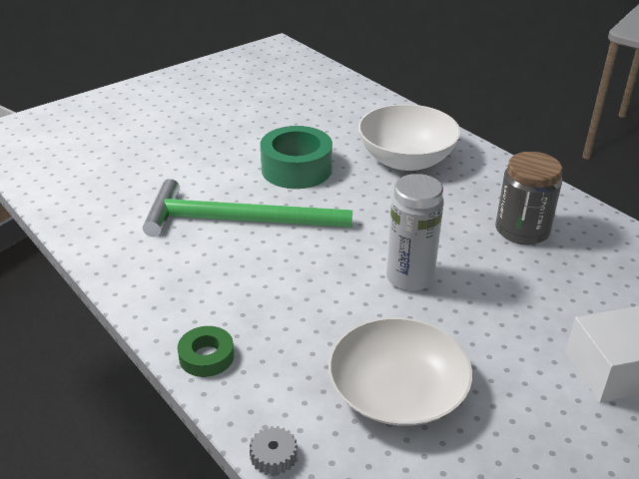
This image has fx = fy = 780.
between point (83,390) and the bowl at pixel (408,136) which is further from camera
Point (83,390).
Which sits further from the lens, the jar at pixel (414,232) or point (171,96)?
Point (171,96) is more distant.
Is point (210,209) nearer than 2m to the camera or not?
Yes.
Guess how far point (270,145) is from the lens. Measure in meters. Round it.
Estimated at 1.2m.
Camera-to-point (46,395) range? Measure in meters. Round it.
Point (46,395) sits about 1.9m away.
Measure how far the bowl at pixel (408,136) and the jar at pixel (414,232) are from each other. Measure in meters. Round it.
Straight line: 0.4m.
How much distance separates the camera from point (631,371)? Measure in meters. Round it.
Depth: 0.8m.
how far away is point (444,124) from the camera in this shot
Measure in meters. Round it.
Roughly 1.3m.
